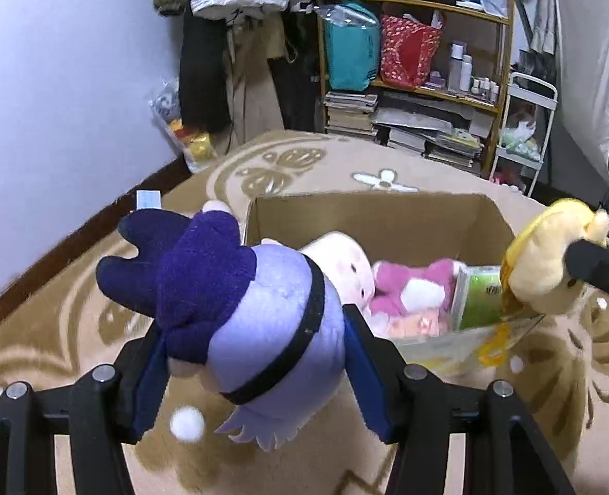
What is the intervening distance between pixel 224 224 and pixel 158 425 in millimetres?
228

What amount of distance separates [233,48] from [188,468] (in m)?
1.148

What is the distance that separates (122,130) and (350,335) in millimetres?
1242

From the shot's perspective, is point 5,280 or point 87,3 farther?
point 5,280

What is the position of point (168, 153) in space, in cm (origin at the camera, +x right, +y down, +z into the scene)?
(-59.3, -41.5, 125.9)

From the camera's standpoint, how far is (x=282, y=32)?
0.995 meters

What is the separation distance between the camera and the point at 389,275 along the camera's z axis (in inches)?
11.51

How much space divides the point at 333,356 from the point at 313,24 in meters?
1.284

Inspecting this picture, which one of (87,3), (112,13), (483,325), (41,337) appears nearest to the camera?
(483,325)

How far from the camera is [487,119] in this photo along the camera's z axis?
973 mm

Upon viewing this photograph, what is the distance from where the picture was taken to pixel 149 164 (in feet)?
3.922

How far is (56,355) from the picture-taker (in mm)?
268

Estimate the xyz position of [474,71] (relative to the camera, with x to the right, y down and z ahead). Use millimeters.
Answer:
(706, -669, 986)

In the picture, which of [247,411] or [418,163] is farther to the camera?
[418,163]

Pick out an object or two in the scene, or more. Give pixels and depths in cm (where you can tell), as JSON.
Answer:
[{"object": "wooden shelf", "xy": [443, 96], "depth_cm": 94.9}, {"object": "green packet", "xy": [479, 300], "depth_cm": 24.3}, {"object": "yellow plush", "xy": [546, 259]}, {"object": "open cardboard box", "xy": [366, 212], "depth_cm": 29.8}, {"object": "pale pink plush", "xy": [346, 269], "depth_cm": 27.3}, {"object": "bright pink plush", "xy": [413, 289], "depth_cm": 28.7}]

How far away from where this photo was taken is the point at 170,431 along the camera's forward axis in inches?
8.92

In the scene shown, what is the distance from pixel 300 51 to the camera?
110.6 cm

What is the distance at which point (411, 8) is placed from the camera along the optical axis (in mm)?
812
